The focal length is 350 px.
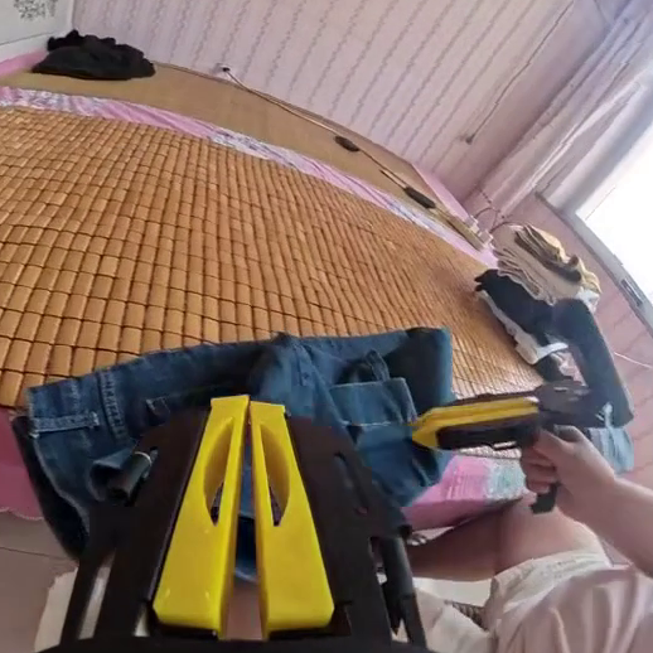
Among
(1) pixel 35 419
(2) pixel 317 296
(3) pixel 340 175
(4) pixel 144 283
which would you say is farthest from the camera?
(3) pixel 340 175

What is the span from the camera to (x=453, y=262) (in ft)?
4.534

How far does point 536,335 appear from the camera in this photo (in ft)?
3.707

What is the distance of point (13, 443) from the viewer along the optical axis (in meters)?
0.284

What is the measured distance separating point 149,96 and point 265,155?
59.0 cm

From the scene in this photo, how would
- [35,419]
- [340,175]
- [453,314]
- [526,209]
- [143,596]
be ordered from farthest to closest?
[526,209], [340,175], [453,314], [35,419], [143,596]

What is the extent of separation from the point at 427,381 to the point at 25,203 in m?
0.796

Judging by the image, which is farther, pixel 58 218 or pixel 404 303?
pixel 404 303

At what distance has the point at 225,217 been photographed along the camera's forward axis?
76.0 cm

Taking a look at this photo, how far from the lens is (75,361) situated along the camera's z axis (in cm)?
36.2

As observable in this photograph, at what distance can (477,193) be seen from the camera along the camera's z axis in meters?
2.724

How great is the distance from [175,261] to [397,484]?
511 millimetres

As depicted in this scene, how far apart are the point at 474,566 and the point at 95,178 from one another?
1292 mm

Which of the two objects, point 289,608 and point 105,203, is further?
point 105,203

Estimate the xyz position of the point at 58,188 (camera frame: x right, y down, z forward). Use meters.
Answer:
(-0.516, -0.311, 0.566)

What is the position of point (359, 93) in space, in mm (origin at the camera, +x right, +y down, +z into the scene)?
(284, -1571, 2187)

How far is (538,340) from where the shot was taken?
1.127 metres

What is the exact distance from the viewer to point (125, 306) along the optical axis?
46.1 cm

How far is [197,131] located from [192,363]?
1021 mm

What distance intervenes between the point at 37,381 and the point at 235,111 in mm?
1542

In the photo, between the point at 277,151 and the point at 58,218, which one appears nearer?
the point at 58,218

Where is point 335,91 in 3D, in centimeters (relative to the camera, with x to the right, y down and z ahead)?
(12.7, -156.9, 215.2)

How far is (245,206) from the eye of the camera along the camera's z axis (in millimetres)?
840
